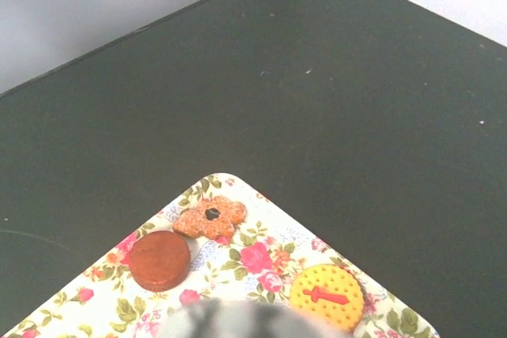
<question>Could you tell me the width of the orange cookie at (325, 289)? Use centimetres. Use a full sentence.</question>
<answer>The true width of the orange cookie at (325, 289) is 4.7 centimetres.</answer>
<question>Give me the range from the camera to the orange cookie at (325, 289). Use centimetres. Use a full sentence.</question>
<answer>From where the picture was taken, the orange cookie at (325, 289) is about 25.6 centimetres away.</answer>
